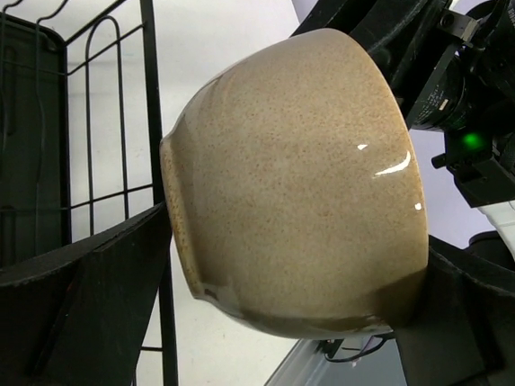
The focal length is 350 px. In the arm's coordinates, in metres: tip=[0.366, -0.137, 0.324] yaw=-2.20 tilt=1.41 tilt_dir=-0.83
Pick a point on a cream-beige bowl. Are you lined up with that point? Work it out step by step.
Cream-beige bowl: at (294, 193)
Where the gripper would land if it went straight down: (27, 275)
Error right in the image ≈ -0.040 m (as if seen from straight overhead; perspective puts the point's pixel right of the landing spot)
Error up in the image ≈ -0.013 m (as if seen from straight overhead; perspective puts the point's pixel above the landing spot)
Image right, in the arm's axes = (cos(yaw), sin(yaw)) = (cos(-2.20), sin(-2.20)) = (-0.589, -0.808)
Image up, in the arm's axes = (-sin(yaw), cos(yaw)) = (0.808, -0.589)
Move = error right · image right + error up · image up = -0.040 · (-0.589, -0.808) + (-0.013) · (0.808, -0.589) = (0.013, 0.040) m
New position = tip + move = (0.366, -0.137) + (0.013, 0.040) = (0.379, -0.097) m
Length of the move = √(0.013² + 0.040²) = 0.042 m
Lined up (within 0.02 m)? 0.042 ≥ 0.02, so no
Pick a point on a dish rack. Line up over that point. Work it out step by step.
Dish rack: at (55, 121)
Where the gripper would land if it went straight down: (27, 275)
Error right in the image ≈ -0.026 m (as if seen from straight overhead; perspective puts the point's pixel right of the landing spot)
Error up in the image ≈ 0.147 m
Image right, in the arm's axes = (cos(yaw), sin(yaw)) = (cos(-2.20), sin(-2.20)) = (-0.589, -0.808)
Image up, in the arm's axes = (-sin(yaw), cos(yaw)) = (0.808, -0.589)
Move = error right · image right + error up · image up = -0.026 · (-0.589, -0.808) + 0.147 · (0.808, -0.589) = (0.134, -0.066) m
New position = tip + move = (0.366, -0.137) + (0.134, -0.066) = (0.500, -0.203) m
Length of the move = √(0.134² + (-0.066)²) = 0.149 m
Lined up before moving (within 0.02 m)? 0.149 ≥ 0.02, so no
